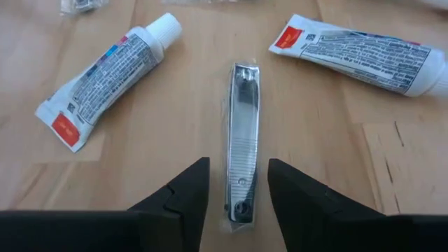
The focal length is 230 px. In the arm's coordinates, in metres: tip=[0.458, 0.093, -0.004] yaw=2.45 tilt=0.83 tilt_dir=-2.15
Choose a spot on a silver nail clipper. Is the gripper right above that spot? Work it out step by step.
Silver nail clipper: pixel (242, 133)
Going straight down, the gripper lands at: (244, 165)
Gap right in the picture ≈ 0.001 m
Gap up in the picture ≈ 0.016 m
Picture right, in the arm's axes = (cos(yaw), sin(yaw)) = (cos(2.45), sin(2.45)) = (-0.770, 0.638)
Picture up, in the arm's axes = (-sin(yaw), cos(yaw)) = (-0.638, -0.770)
Move = gap right × picture right + gap up × picture up = 0.001 × (-0.770, 0.638) + 0.016 × (-0.638, -0.770) = (-0.011, -0.012) m
New position = tip + move = (0.458, 0.093) + (-0.011, -0.012) = (0.447, 0.081) m
Distance to move = √((-0.011)² + (-0.012)²) = 0.016 m
Lined up (within 0.02 m)? 0.016 < 0.02, so yes
